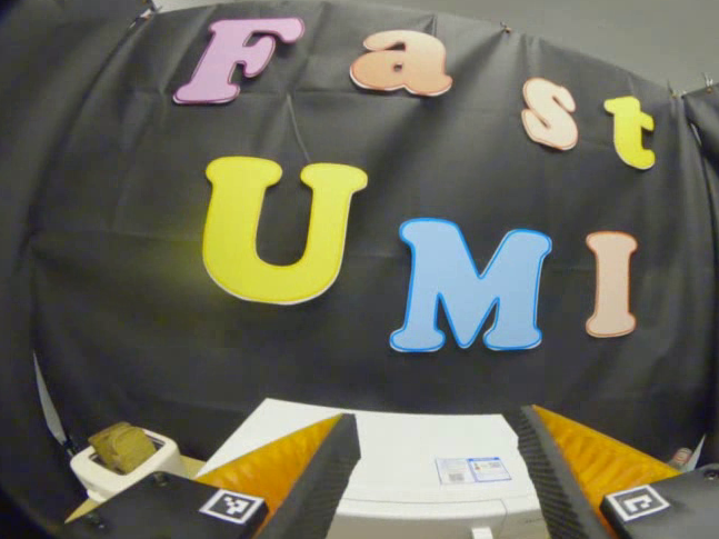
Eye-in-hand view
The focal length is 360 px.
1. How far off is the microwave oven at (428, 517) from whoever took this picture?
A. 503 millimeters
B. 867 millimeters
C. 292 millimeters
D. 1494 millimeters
C. 292 millimeters
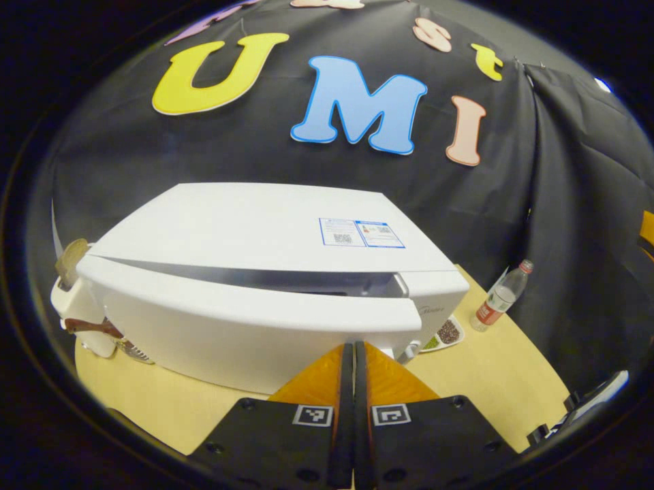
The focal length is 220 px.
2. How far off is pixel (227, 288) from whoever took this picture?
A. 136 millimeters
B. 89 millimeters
A. 136 millimeters
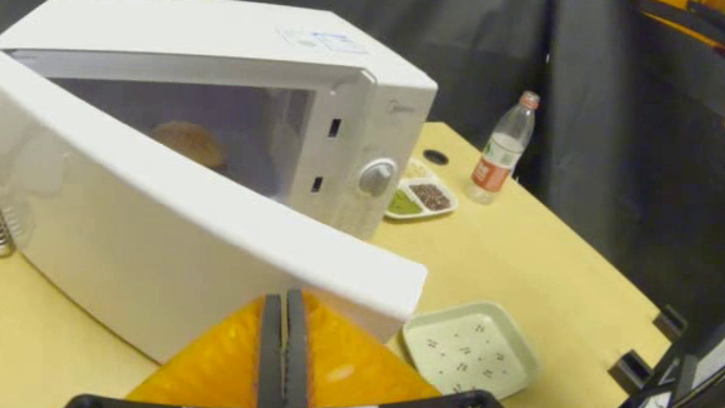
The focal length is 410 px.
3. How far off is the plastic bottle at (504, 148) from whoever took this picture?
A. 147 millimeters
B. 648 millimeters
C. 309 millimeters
B. 648 millimeters
